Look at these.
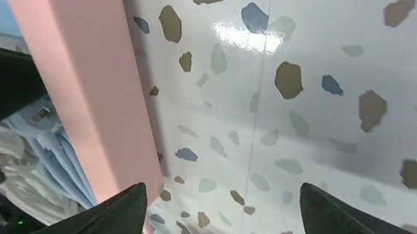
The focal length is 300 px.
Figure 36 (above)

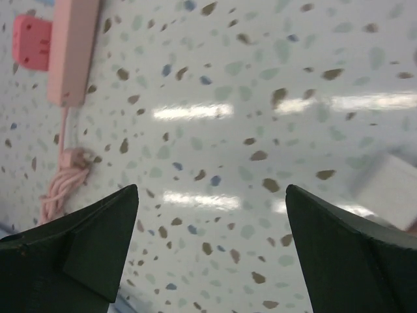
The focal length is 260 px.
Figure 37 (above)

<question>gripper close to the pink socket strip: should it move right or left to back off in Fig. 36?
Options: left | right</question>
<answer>right</answer>
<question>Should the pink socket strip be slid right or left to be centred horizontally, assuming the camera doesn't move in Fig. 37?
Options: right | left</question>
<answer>right</answer>
